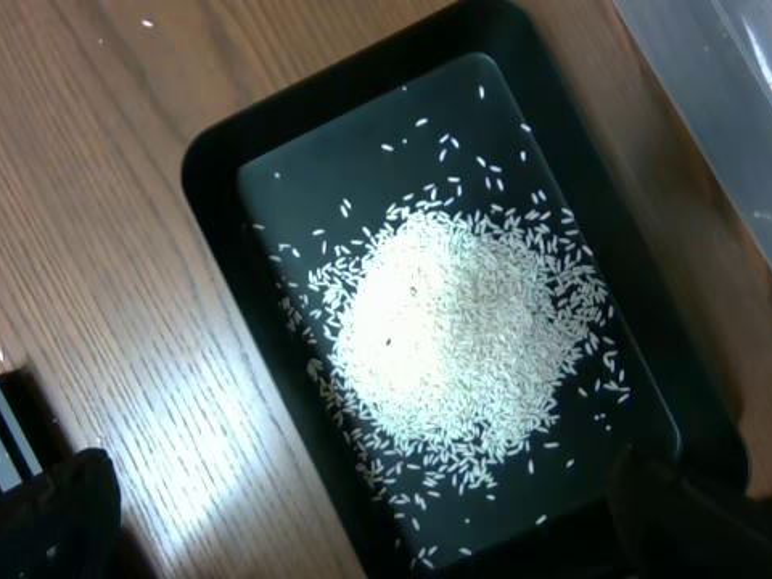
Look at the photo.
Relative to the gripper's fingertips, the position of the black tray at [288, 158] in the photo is higher.
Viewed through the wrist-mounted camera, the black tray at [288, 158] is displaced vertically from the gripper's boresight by 1.1 cm up.
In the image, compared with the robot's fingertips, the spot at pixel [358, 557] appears lower.
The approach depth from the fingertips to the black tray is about 21.9 cm.
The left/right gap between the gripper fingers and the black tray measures 3.9 cm to the left.
